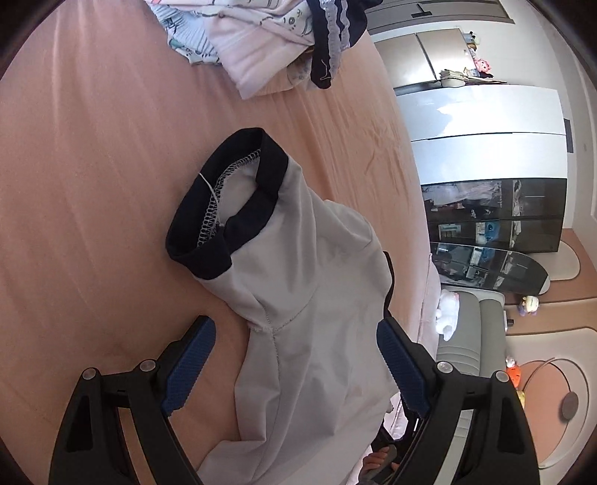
* **the navy cuff located at x=227, y=202 distance from lens (cm):** 11.2
* **the spot at pixel x=459, y=134 depth (from camera) (cm):** 124.5
* **the grey T-shirt located at x=309, y=336–the grey padded headboard located at x=474, y=336 distance (cm):** 148.0
* **lens-to-grey padded headboard located at x=474, y=336 distance (cm):** 102.6
